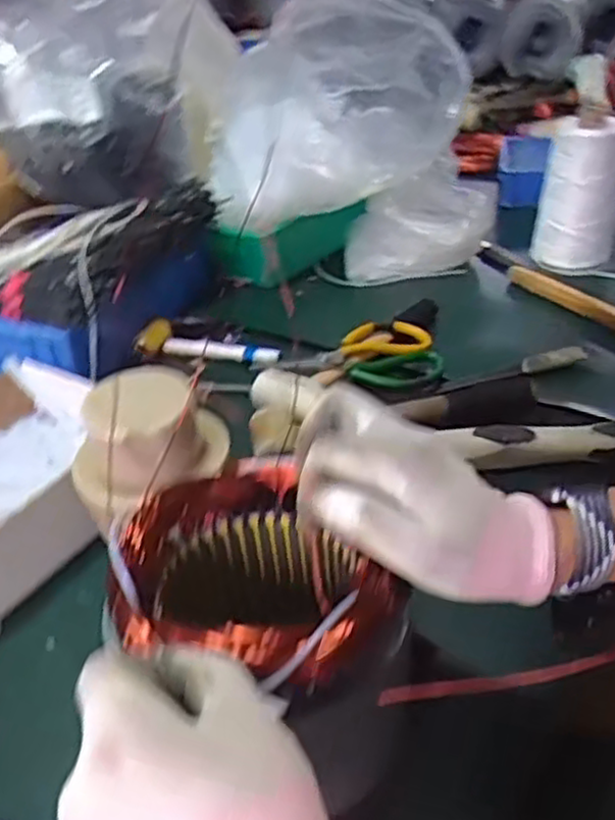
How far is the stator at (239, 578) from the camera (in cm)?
38.0
